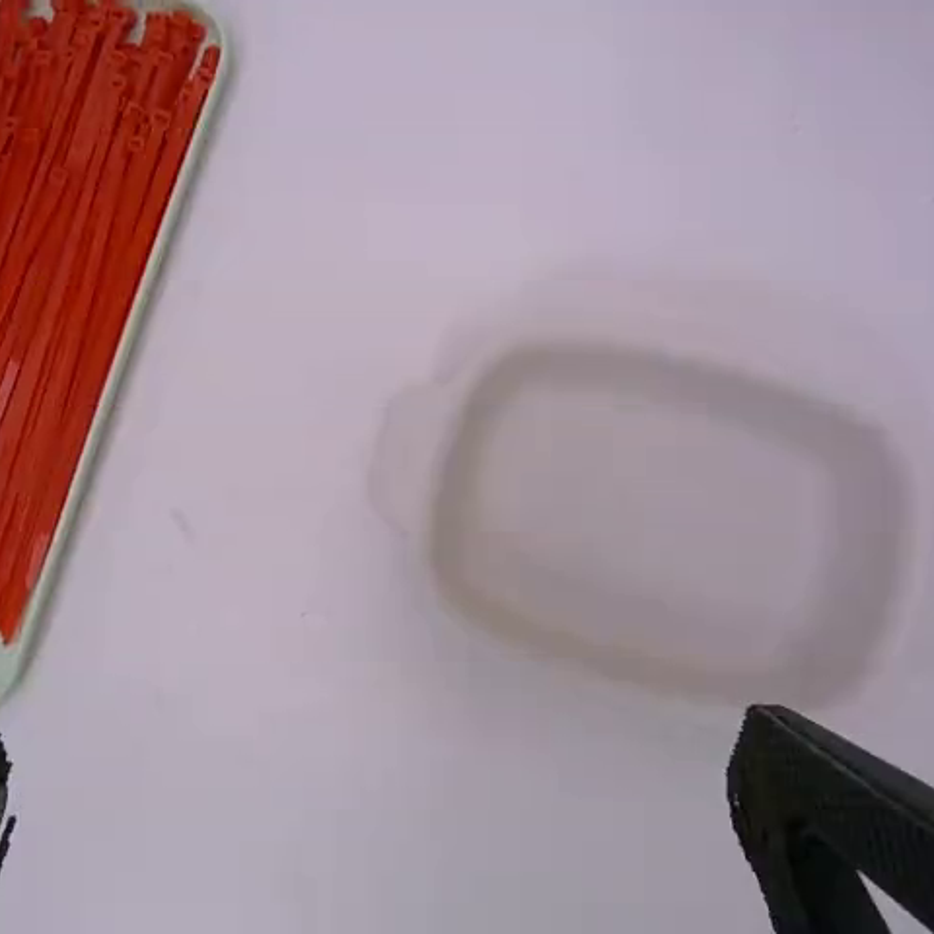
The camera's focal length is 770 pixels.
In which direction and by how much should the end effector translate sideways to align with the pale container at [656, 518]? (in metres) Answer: The left-right offset of the pale container at [656, 518] with respect to the end effector is 0.128 metres right.
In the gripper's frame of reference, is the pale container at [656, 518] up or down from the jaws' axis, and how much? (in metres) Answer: In gripper coordinates, the vertical correction needed to align with the pale container at [656, 518] is 0.093 metres down.
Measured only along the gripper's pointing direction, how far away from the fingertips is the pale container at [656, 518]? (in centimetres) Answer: Ignoring sideways offset, the pale container at [656, 518] is ahead of the fingertips along the approach axis by 22.8 centimetres.
